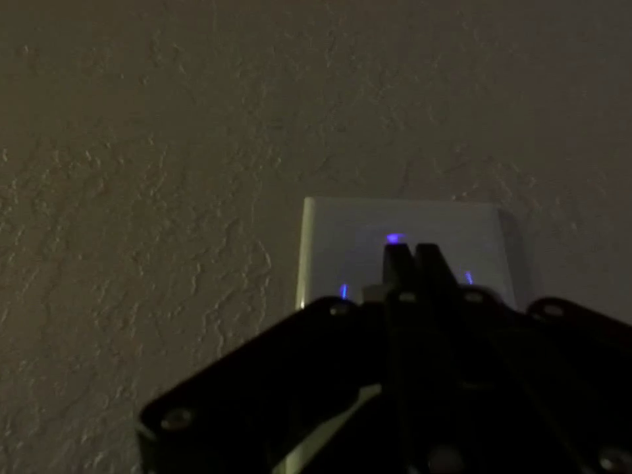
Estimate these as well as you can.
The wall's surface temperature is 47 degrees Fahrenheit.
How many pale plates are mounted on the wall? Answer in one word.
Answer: One
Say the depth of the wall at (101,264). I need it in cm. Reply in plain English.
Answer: The z-distance from the camera to the wall at (101,264) is 18.8 cm.
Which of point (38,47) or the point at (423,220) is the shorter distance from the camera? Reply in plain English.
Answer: In this photo, of point (38,47) and the point at (423,220), the one closer to the camera is the point at (423,220).
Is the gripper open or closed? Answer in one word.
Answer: Closed
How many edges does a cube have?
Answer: A cube has twelve edges.
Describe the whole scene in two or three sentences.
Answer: A dark gripper reaches up from the bottom of the view in front of a dimly lit, textured wall. Behind its fingers is a pale rectangular plate mounted on the wall, with small blue-violet glints on it.
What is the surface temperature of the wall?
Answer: The wall's surface temperature is 47 degrees Fahrenheit.
